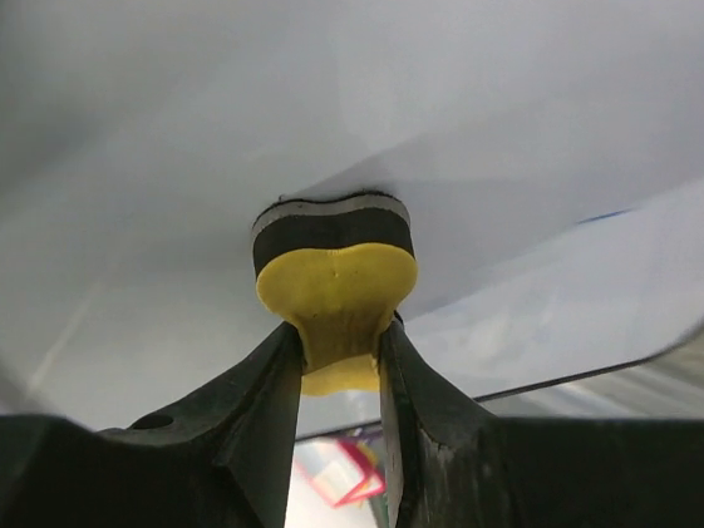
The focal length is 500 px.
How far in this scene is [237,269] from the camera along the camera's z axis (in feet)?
0.455

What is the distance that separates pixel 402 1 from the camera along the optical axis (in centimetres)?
9.4

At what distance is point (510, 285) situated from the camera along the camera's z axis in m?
0.174

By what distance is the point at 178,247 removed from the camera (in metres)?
0.129

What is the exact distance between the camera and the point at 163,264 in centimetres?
13.3

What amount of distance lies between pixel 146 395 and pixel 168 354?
0.089ft

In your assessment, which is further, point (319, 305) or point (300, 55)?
point (319, 305)

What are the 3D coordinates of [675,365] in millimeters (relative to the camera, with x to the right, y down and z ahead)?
(198, 62, 295)

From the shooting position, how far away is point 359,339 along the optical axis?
0.422ft

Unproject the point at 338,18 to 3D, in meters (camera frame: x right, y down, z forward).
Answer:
(-0.003, -0.047, 0.094)

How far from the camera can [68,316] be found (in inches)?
5.50

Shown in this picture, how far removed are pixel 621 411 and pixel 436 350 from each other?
0.229m

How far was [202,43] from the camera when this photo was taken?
9.3 centimetres

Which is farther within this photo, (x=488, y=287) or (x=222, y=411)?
(x=488, y=287)

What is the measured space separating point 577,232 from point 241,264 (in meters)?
0.107

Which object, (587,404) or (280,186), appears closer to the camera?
(280,186)

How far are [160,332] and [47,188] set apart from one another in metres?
0.058
